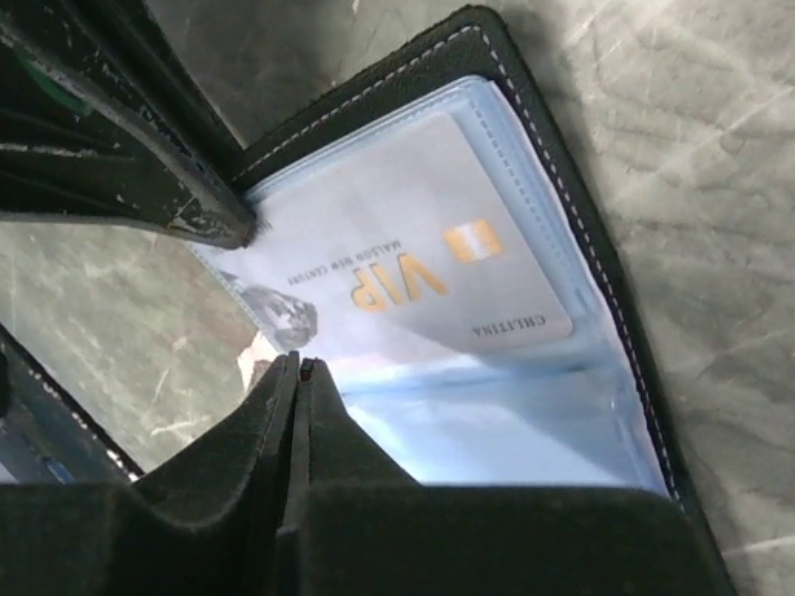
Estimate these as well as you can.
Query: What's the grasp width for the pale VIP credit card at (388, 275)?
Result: 5.6 cm
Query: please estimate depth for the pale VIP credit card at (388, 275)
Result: 15.4 cm
